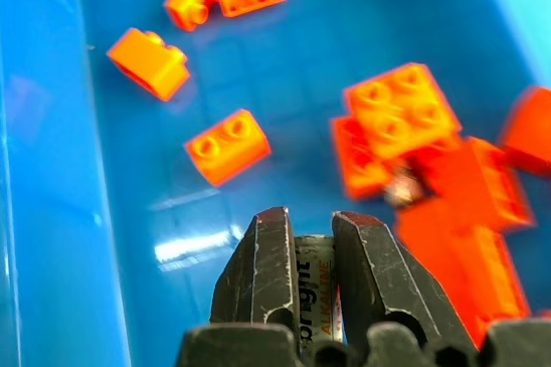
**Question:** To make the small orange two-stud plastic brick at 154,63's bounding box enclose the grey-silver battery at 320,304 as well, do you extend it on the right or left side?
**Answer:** right

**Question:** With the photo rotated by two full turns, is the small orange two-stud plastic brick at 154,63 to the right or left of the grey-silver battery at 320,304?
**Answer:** left

